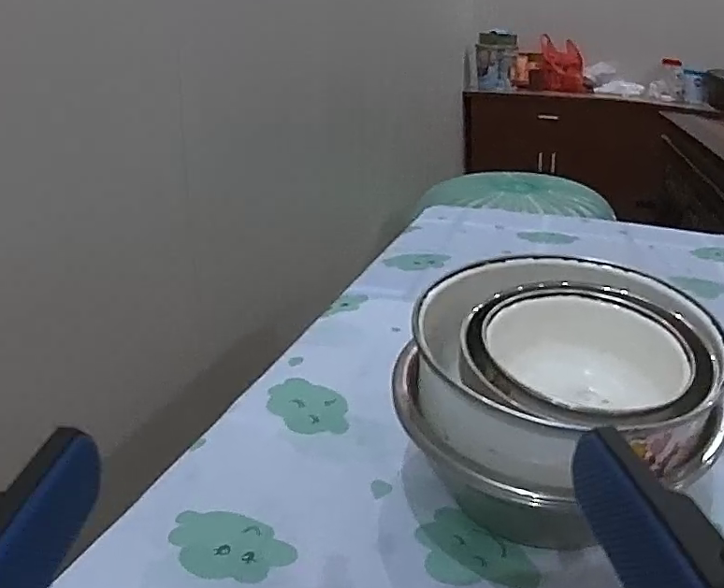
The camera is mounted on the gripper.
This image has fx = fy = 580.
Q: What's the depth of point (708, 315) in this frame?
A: About 0.257 m
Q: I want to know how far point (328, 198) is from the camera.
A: About 1.137 m
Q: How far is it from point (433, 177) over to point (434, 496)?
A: About 1.895 m
